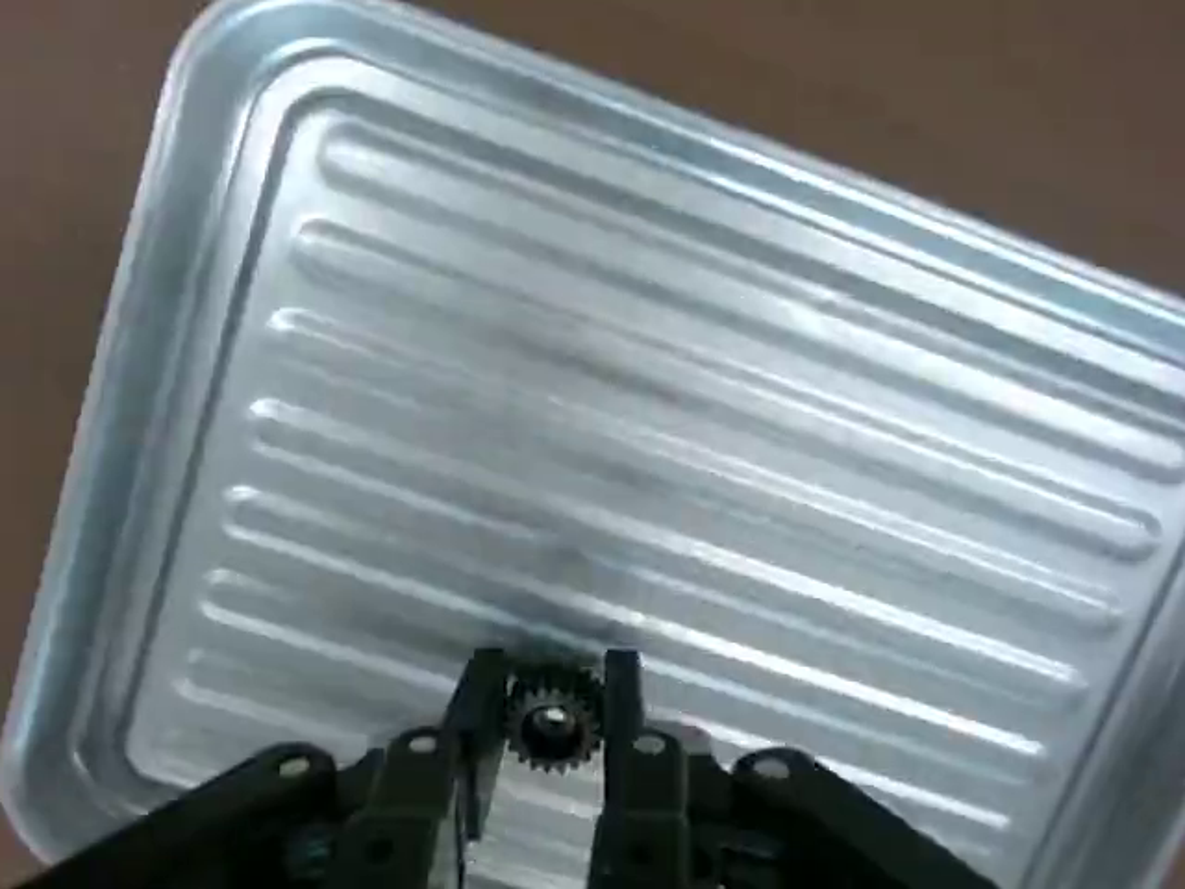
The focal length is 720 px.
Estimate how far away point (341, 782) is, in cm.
10.7
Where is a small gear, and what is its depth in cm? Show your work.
Location: (552, 704)
Opposite edges: (554, 665), (554, 769)
Size in pixels = 769 − 665 = 104 px
Actual size ≈ 2.2 cm
Distance = focal length × actual size / size in pixels = 720 × 2.2 / 104 = 15.2 cm
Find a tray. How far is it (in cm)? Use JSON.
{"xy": [491, 347], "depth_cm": 15.5}
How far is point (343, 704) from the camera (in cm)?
16.6
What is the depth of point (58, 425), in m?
0.157
